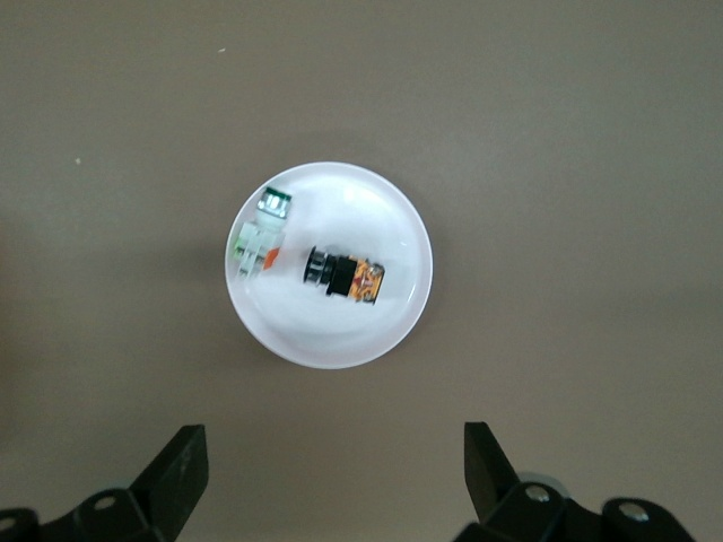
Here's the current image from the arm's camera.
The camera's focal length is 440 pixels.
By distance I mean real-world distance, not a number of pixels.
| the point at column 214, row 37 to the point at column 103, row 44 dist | 9.9 centimetres |
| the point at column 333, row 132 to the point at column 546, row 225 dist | 20.6 centimetres |
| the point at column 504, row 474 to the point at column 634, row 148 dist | 36.4 centimetres |
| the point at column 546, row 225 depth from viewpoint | 38.9 centimetres |
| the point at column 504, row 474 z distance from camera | 11.5 centimetres |
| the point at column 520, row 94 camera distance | 37.3 centimetres |
